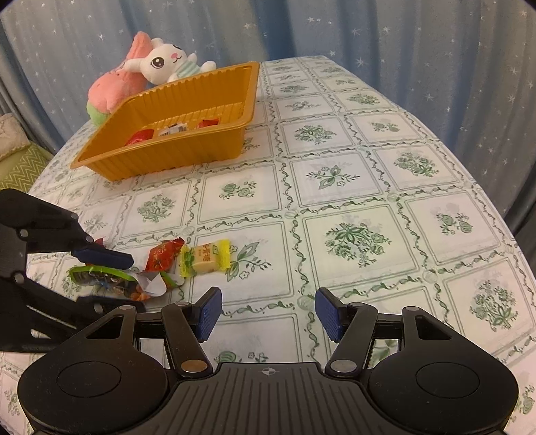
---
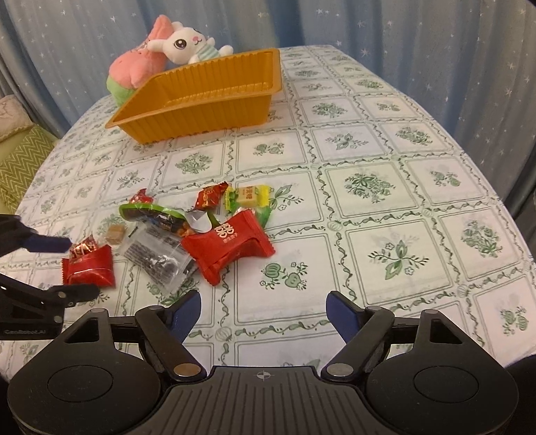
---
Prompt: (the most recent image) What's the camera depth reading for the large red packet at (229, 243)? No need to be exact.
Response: 20 centimeters

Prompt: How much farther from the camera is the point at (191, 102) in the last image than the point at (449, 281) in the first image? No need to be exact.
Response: 14 centimeters

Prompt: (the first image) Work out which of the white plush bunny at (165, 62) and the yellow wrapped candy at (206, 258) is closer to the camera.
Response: The yellow wrapped candy

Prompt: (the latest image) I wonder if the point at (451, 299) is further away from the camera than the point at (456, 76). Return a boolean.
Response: False

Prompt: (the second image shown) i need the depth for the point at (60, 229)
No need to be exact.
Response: 29 centimeters

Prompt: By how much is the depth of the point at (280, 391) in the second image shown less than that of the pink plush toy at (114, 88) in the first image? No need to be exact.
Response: 36 centimeters

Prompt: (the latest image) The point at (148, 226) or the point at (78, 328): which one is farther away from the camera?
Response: The point at (148, 226)

